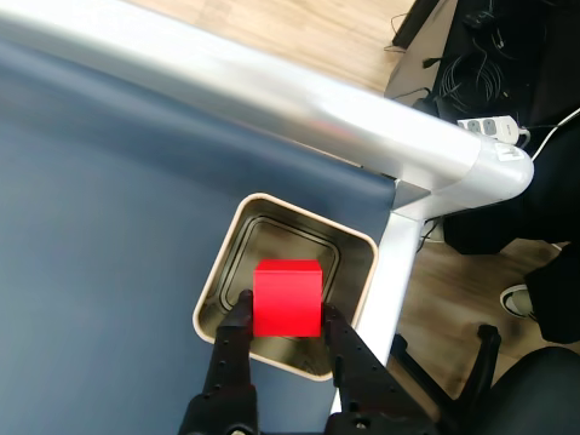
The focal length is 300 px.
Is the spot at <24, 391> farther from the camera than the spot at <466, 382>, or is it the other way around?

The spot at <466, 382>

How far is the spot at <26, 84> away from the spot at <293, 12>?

Approximately 87.8 centimeters

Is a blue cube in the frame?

No

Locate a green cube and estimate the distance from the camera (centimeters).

Not found

